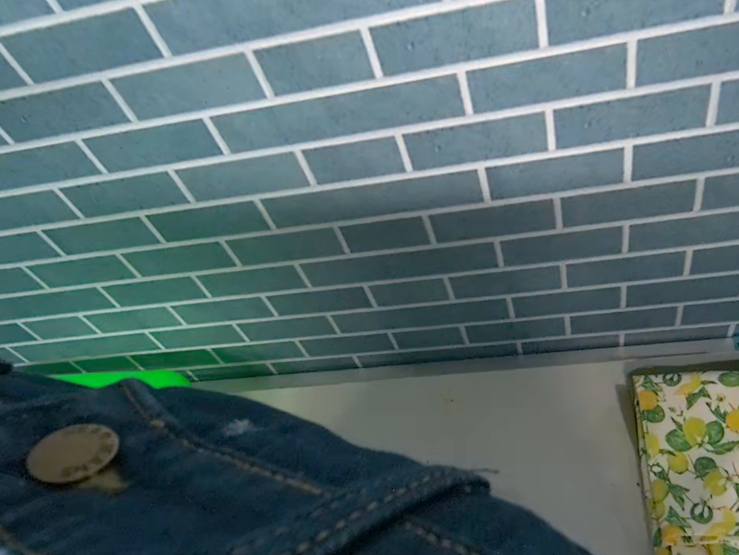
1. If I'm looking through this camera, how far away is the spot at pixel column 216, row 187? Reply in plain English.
I'd say 20.7 inches.
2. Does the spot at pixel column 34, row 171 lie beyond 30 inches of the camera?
No
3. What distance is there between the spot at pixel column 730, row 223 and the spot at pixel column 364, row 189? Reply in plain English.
I get 13.2 inches.
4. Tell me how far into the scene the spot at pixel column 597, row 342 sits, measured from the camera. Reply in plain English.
It's 22.9 inches away.
